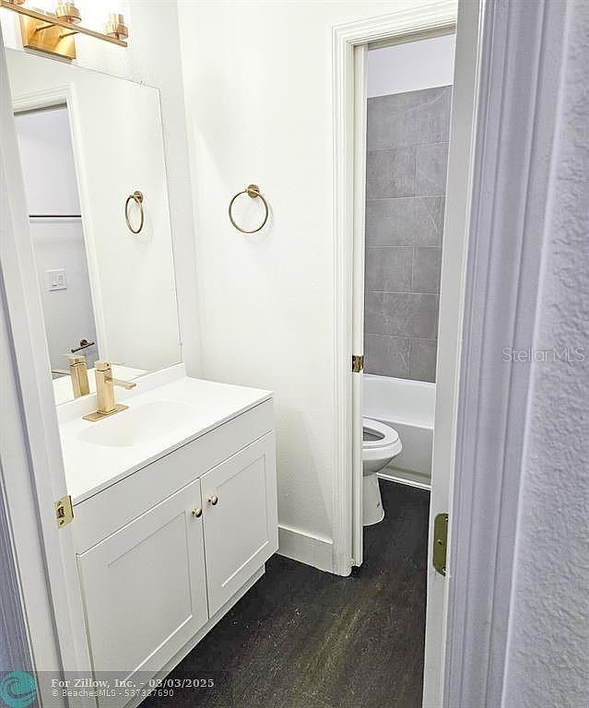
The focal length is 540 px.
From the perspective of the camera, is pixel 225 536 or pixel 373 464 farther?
pixel 373 464

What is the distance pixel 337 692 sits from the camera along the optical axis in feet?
5.51

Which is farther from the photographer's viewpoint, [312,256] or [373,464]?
[373,464]

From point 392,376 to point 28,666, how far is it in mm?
2752

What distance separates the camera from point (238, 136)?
80.3 inches

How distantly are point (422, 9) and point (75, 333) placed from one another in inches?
59.6

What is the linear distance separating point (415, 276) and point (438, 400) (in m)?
2.68

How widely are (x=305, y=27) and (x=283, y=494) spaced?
177 cm

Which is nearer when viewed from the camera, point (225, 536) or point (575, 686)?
point (575, 686)

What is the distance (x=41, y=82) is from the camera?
5.46 feet

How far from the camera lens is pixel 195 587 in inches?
67.3

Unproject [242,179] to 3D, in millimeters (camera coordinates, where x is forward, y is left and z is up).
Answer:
(2070, 197, 667)

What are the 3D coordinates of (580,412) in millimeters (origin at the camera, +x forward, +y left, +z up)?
(446, -235, -48)

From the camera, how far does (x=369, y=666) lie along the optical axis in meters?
1.78

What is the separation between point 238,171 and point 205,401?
0.88 metres

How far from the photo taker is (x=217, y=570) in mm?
1812

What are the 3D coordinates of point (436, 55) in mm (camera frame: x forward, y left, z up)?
(2926, -766, 1609)

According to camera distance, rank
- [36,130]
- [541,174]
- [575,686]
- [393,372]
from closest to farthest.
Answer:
[541,174]
[575,686]
[36,130]
[393,372]

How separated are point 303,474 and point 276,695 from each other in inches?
31.2

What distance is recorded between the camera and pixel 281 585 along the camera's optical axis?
218 cm

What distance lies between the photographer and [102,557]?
137cm

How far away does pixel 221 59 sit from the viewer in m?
2.00

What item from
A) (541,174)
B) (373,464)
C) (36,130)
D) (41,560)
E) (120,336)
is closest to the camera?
(541,174)
